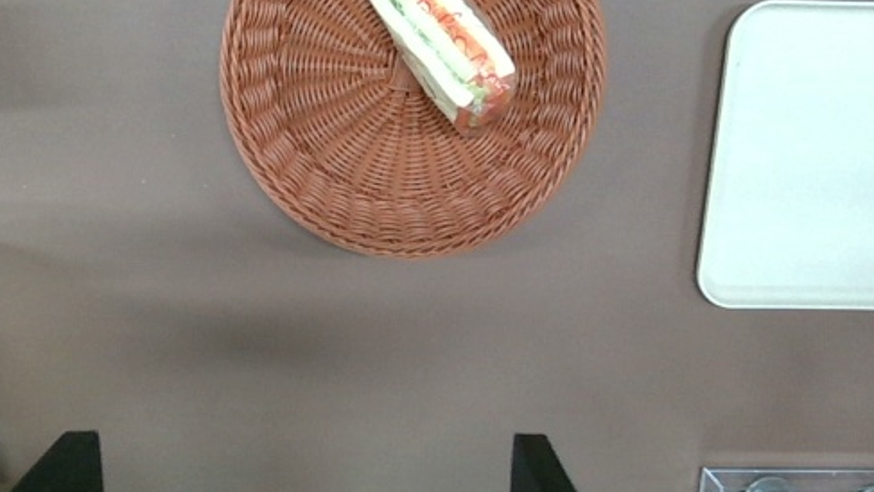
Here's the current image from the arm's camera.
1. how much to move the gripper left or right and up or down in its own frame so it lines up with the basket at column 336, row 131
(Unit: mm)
left by 8 mm, up by 56 mm
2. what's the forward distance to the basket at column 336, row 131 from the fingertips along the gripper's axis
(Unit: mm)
436 mm
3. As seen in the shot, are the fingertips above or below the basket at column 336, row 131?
below
